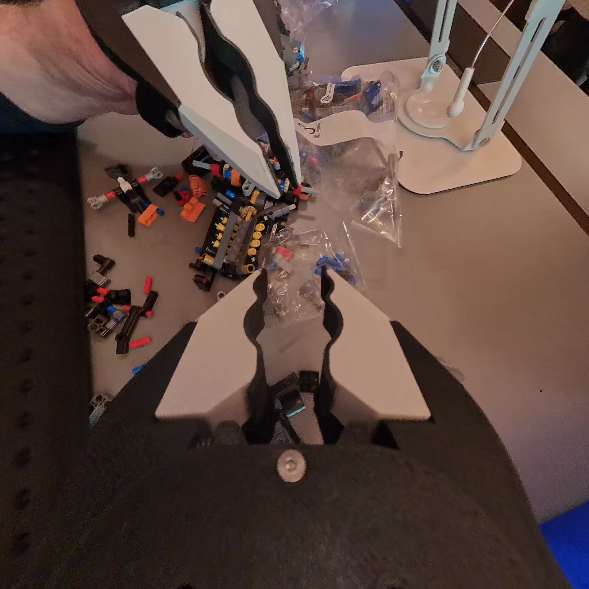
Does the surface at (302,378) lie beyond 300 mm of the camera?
no
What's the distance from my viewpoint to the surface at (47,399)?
about 166 mm
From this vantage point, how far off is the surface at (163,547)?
about 40 mm
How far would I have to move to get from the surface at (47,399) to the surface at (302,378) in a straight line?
about 175 mm
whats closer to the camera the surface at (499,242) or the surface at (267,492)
the surface at (267,492)
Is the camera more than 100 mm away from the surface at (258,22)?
yes
